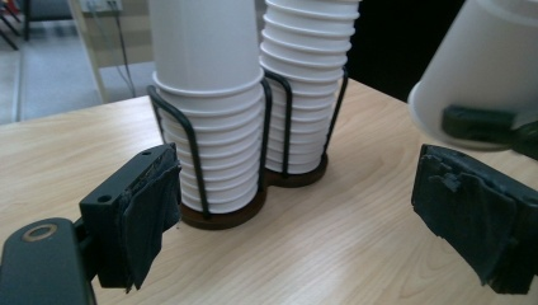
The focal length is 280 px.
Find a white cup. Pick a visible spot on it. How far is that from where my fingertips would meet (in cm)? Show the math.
Where the fingertips would meet: pixel (292, 170), depth: about 11.4 cm
White cup: pixel (204, 29), depth: about 17.4 cm
Forward = object depth - fingertip depth = 17.4 - 11.4 = 6.0 cm
Right of the fingertips: about -5.0 cm
Down from the fingertips: about -8.5 cm
Total distance = sqrt(forward^2 + right^2 + down^2) = sqrt(6.0^2 + (-5.0)^2 + (-8.5)^2) = 11.5 cm
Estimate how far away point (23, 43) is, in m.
2.577
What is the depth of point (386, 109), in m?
0.505
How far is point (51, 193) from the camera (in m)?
0.292
